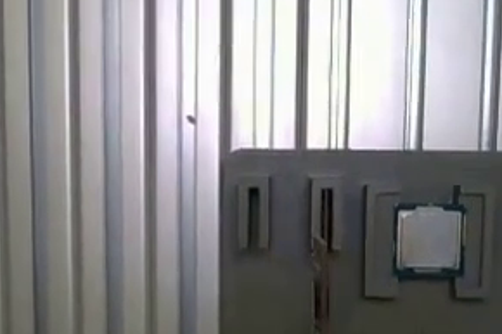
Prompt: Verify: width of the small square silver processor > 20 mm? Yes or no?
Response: Yes

